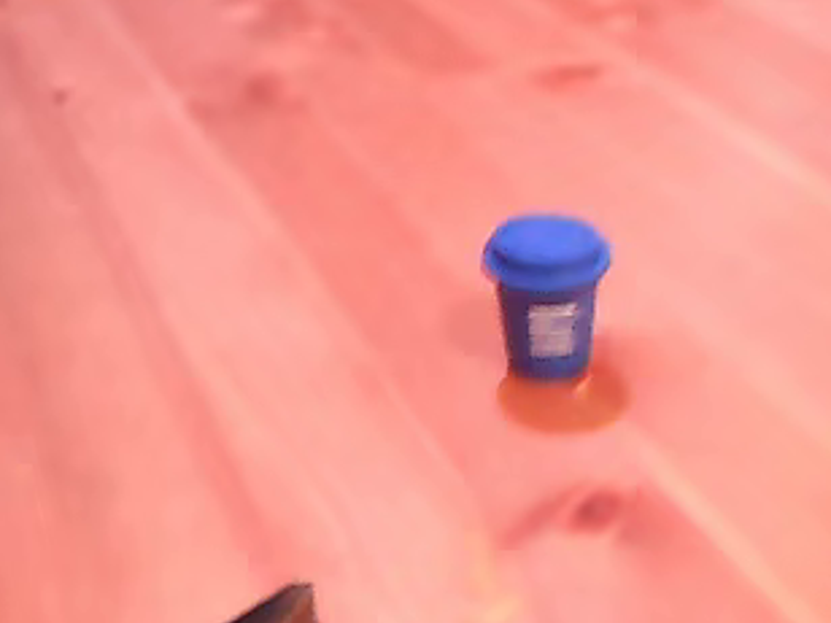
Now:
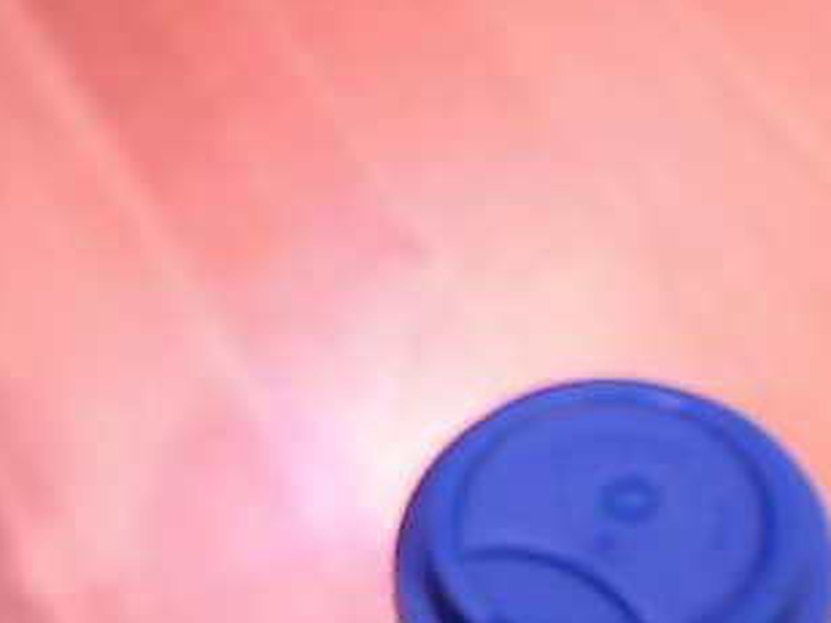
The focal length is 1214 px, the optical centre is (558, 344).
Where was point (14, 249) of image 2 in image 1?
[201, 239]
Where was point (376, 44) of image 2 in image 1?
[419, 164]
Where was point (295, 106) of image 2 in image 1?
[368, 186]
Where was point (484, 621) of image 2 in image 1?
moved
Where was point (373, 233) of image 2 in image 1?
[407, 233]
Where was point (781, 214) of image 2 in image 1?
[653, 226]
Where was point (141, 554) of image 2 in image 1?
[257, 348]
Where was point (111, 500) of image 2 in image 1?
[243, 328]
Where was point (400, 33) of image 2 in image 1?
[434, 159]
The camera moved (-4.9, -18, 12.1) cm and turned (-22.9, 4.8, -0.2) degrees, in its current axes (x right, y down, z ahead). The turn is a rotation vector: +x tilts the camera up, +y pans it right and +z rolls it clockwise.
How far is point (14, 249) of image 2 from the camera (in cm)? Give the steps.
Same point in image 1: (201, 239)
Lens distortion: small
Without the rotation = (201, 239) rotated by (22.9, -4.8, 0.2) degrees = (33, -312)
Shift in y = -312 - 249 = -561 px
Pixels from centre = -312 - 344 = -656 px
Depth = (focal length * move down - pixels from centre * move ahead) / shift = (1214 * (-18) - (-656) * 12.1) / (-561) = (-21852 - (-7937.6)) / (-561) = -13914.4 / (-561) = 24.8 cm
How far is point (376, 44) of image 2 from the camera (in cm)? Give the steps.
Same point in image 1: (419, 164)
Lens distortion: small
Without the rotation = (419, 164) rotated by (22.9, -4.8, 0.2) degrees = (284, -404)
Shift in y = -404 - 44 = -448 px
Pixels from centre = -404 - 344 = -748 px
Depth = (focal length * move down - pixels from centre * move ahead) / shift = (1214 * (-18) - (-748) * 12.1) / (-448) = (-21852 - (-9050.8)) / (-448) = -12801.2 / (-448) = 28.6 cm
